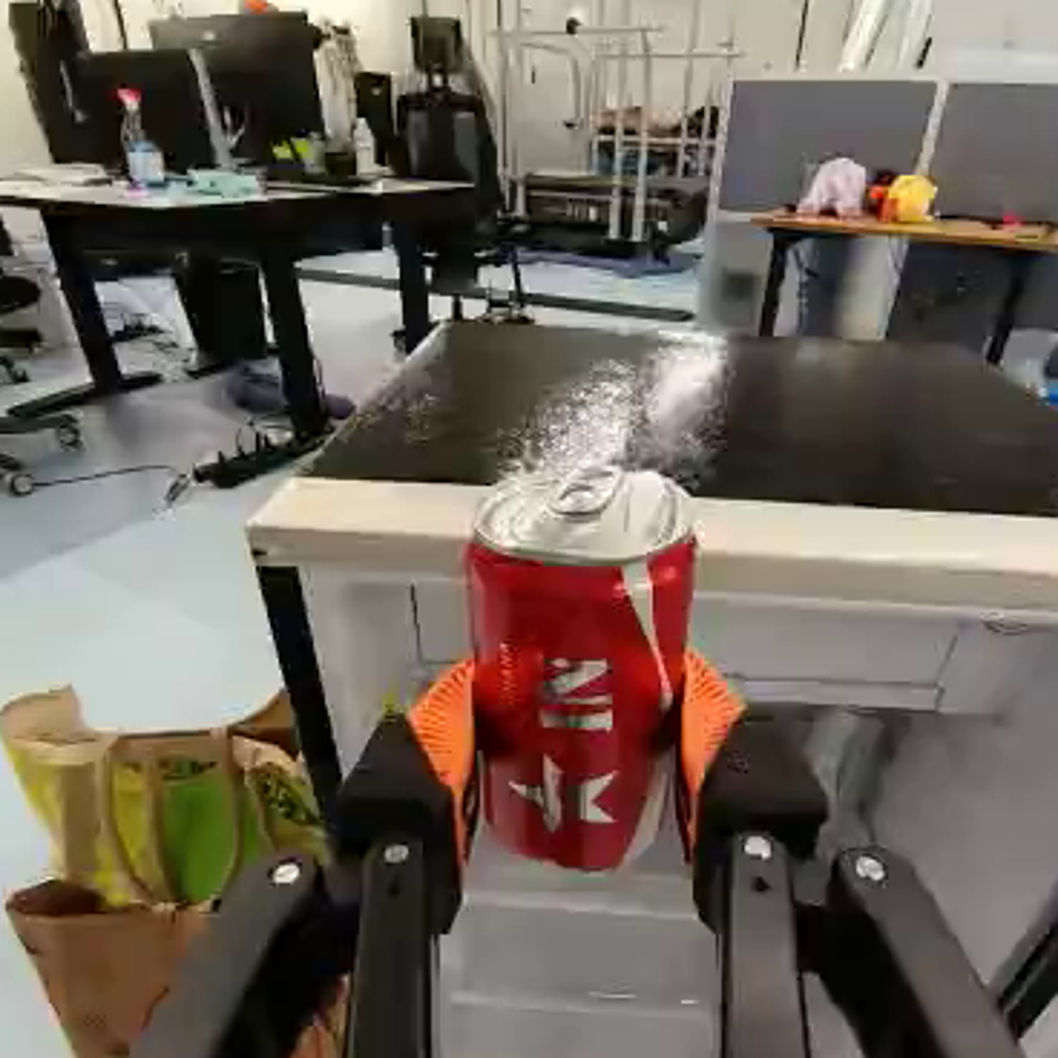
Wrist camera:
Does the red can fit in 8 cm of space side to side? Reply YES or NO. YES
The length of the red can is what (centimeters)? 11.3 cm
